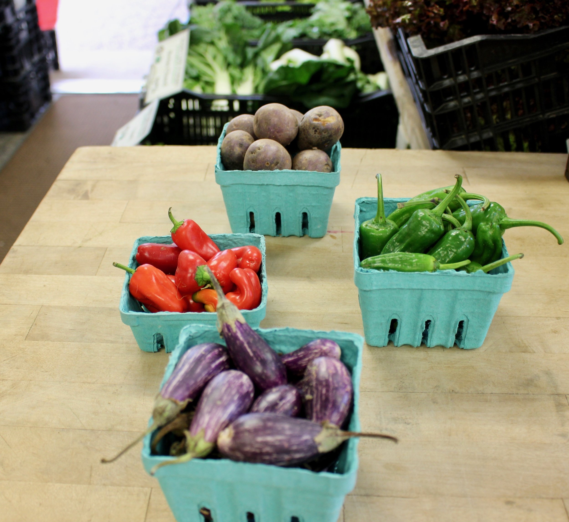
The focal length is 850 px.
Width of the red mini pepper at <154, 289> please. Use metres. 0.028 metres
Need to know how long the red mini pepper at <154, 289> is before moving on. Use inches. 2.6 inches
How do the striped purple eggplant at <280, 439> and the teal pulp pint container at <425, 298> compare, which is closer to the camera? the striped purple eggplant
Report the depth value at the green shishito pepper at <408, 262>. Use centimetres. 61.1 centimetres
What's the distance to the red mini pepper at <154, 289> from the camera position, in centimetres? 63.1 centimetres
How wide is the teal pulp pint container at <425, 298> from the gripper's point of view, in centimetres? 10.7 centimetres
